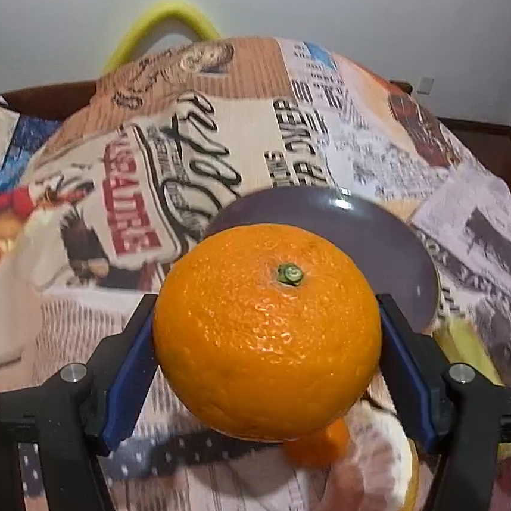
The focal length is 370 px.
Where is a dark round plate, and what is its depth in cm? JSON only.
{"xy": [392, 258], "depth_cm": 30.4}
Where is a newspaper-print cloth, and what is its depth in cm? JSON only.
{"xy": [45, 269], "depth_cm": 23.8}
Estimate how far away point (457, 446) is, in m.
0.049
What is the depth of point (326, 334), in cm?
8.0
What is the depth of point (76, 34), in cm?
117.6
